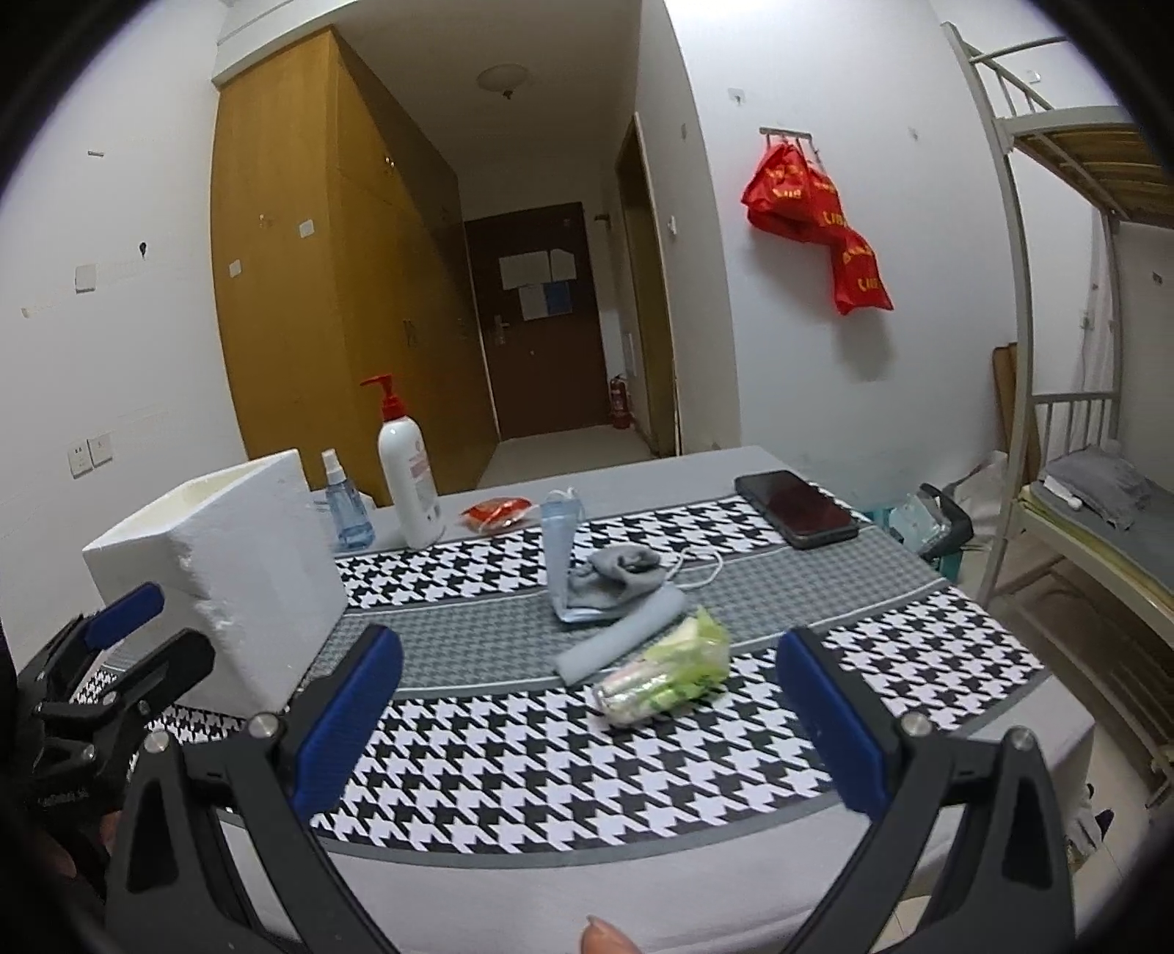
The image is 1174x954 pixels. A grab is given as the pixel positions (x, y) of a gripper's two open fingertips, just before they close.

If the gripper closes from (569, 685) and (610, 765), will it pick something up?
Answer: No

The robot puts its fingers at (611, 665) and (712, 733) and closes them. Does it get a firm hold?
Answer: Yes

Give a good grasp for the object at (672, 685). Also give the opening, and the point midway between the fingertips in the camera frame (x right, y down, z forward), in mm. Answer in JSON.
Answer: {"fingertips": [[646, 646], [725, 705]], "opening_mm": 71, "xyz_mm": [56, 103, 248]}

